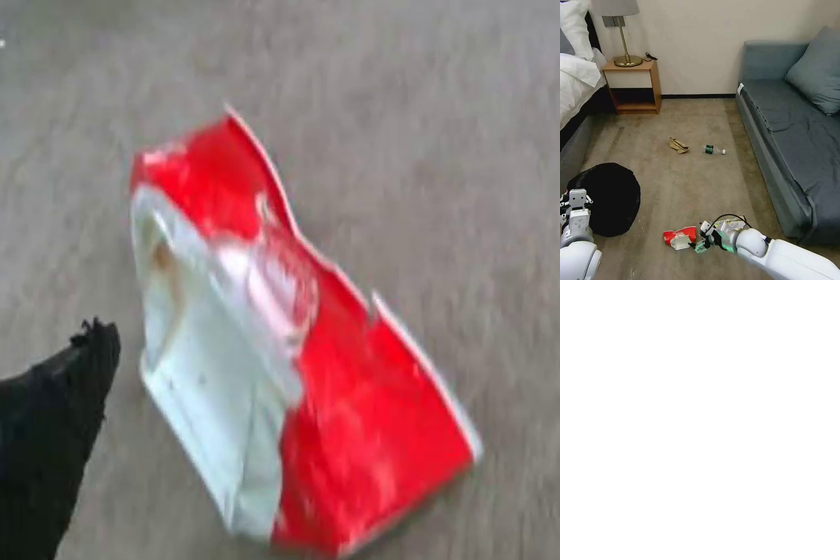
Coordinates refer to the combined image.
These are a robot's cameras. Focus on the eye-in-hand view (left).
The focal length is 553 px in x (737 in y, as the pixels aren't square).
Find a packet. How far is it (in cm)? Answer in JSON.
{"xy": [288, 357], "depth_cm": 18.2}
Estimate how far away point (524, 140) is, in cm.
27.6
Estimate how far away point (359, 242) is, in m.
0.26
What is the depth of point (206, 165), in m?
0.22
